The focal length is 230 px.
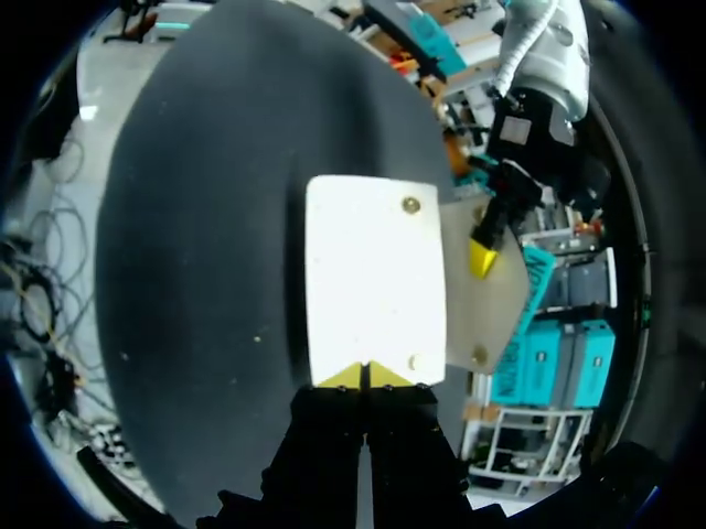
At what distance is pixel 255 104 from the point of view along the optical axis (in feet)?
0.633

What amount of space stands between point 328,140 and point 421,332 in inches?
10.26

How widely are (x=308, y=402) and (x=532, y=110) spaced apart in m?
0.243

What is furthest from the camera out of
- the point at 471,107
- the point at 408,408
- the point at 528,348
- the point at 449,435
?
the point at 471,107

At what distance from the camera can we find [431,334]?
0.670 feet

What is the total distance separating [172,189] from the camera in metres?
0.138

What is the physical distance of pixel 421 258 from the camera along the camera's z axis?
0.206 m

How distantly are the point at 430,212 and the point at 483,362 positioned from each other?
0.518ft

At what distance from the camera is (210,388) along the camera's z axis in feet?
0.487

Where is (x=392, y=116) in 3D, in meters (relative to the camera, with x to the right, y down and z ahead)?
(0.057, -0.327, 0.404)

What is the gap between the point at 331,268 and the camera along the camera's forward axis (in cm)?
18.0

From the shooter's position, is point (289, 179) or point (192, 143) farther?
point (289, 179)

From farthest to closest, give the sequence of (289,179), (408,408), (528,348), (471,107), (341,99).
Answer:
1. (471,107)
2. (528,348)
3. (341,99)
4. (289,179)
5. (408,408)

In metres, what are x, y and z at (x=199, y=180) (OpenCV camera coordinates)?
(-0.146, -0.083, 0.156)

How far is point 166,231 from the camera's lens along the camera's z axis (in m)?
0.135

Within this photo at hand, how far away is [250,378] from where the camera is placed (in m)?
0.178

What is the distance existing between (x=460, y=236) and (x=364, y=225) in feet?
0.361

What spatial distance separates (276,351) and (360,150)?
0.963 ft

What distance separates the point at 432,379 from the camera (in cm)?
20.1

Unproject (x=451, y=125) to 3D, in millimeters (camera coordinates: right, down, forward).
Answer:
(727, -1247, 1573)

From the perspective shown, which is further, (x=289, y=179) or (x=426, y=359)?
(x=289, y=179)

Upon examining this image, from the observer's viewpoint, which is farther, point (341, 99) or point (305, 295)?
point (341, 99)

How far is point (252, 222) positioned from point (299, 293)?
85 mm
